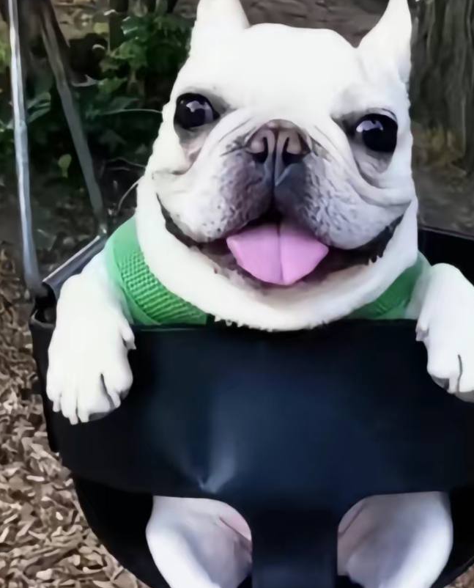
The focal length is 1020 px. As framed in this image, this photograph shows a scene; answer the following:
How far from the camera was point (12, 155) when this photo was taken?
1.76 metres

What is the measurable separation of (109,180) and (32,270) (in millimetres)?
816

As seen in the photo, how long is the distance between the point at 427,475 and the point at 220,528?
0.22 metres

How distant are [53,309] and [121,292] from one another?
2.2 inches

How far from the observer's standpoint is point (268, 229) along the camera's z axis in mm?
618

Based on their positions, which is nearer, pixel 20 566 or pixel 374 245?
pixel 374 245

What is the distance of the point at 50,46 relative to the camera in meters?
0.82

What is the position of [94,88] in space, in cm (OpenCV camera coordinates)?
(-22, -32, 158)

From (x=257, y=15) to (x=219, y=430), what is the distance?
3.12 feet

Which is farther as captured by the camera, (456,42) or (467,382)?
(456,42)

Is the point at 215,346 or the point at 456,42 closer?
the point at 215,346

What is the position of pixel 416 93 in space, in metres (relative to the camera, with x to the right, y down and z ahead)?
(0.26, -0.30, 1.49)

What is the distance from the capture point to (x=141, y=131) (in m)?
1.53

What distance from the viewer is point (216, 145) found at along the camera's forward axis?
619mm

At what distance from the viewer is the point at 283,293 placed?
624mm

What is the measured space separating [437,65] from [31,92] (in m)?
0.61

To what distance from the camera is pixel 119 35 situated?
157 centimetres

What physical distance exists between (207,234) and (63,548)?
112 centimetres

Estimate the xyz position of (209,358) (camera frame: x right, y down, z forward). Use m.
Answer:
(-0.02, 0.04, 0.62)

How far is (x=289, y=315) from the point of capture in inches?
25.1

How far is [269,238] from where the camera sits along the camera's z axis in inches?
24.2
